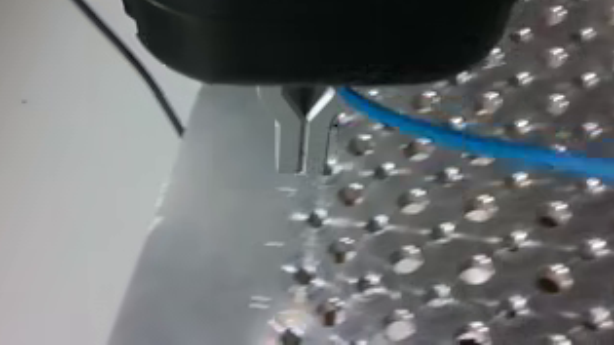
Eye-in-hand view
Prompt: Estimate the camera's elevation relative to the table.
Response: 7.1 in.

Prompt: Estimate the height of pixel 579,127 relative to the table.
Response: 0.0 in.

